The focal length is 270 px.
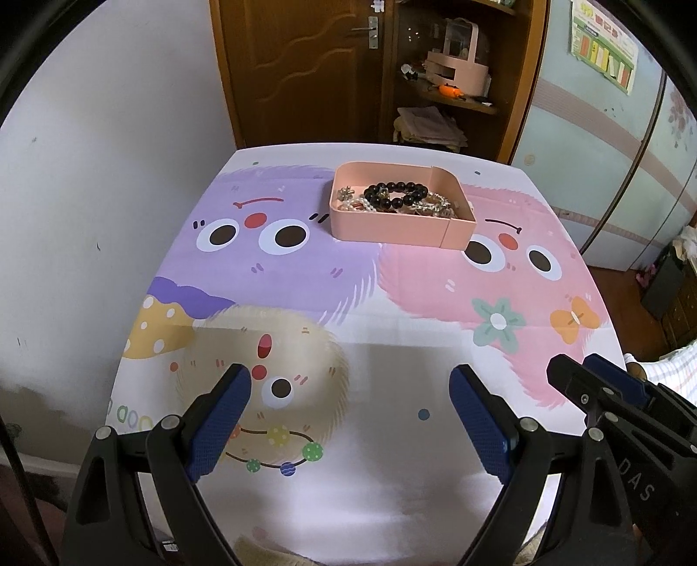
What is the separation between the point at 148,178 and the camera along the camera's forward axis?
2.287 ft

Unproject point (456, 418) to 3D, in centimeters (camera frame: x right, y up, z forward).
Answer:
(9.7, -10.8, 20.6)

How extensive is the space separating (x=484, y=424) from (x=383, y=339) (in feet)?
0.577

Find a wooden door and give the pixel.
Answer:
(296,65)

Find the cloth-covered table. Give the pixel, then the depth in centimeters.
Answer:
[392,314], 26.7 centimeters

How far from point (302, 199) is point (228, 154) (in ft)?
4.145

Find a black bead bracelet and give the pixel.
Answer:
(394, 193)

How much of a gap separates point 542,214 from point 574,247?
0.088m

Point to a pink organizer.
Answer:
(458, 72)

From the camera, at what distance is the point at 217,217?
359mm

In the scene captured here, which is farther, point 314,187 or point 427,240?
point 314,187

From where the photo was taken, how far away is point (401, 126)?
1.040 metres

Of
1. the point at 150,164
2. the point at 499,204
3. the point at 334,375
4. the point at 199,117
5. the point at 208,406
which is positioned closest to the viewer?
the point at 208,406

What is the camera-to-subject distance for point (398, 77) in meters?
1.002

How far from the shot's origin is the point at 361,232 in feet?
1.022

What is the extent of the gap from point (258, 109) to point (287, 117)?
18.0 centimetres

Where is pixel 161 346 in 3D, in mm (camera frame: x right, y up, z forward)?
(-204, -55, 240)

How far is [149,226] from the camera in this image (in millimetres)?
757

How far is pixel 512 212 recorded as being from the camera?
37.8 centimetres

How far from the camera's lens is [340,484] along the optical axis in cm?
17.6

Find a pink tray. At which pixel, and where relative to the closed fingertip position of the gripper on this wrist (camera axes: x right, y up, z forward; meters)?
(392, 229), offset (0.053, 0.112, 0.173)
